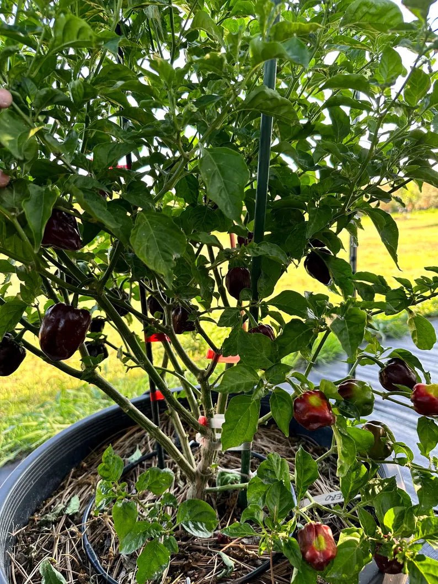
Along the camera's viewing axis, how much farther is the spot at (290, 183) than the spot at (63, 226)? 0.078 metres
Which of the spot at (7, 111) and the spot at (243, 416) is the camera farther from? the spot at (243, 416)
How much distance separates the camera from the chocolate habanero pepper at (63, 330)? 0.543 metres
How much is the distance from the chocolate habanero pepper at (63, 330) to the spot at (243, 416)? 0.163 metres
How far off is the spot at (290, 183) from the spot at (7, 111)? 0.254 metres
